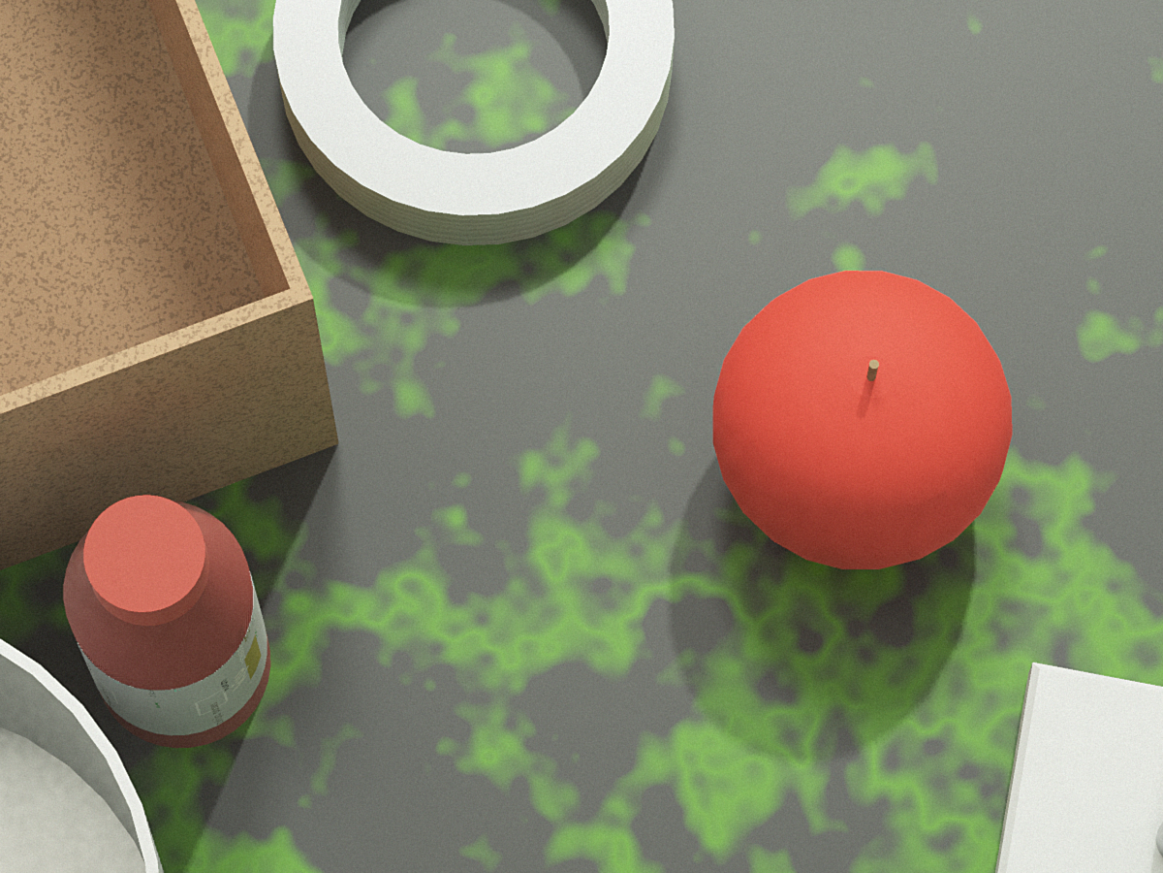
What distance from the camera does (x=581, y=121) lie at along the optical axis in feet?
3.75

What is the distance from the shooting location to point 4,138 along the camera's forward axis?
3.822 ft

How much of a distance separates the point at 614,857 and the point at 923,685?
0.316 ft

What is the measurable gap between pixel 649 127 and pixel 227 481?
154 mm

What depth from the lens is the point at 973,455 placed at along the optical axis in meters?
1.08

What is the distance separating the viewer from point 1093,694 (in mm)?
1105

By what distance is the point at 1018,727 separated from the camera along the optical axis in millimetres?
1117

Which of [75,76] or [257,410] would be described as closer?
[257,410]

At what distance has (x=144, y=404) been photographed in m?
1.05

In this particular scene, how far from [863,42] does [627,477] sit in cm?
14.6

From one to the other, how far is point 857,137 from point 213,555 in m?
0.24

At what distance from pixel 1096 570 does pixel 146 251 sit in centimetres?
27.8

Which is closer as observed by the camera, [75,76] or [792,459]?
[792,459]

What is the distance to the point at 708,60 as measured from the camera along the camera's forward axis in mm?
1176

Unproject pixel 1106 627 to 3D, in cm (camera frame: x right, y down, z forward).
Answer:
(14.3, 5.2, 112.6)

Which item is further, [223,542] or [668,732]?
[668,732]

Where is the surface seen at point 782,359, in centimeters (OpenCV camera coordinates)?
(5.2, -2.0, 107.7)

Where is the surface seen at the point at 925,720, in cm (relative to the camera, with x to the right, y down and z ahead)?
(9.3, 7.7, 111.8)

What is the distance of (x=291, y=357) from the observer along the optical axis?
106.1 cm

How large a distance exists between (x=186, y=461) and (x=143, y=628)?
86 millimetres

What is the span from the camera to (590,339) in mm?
1150
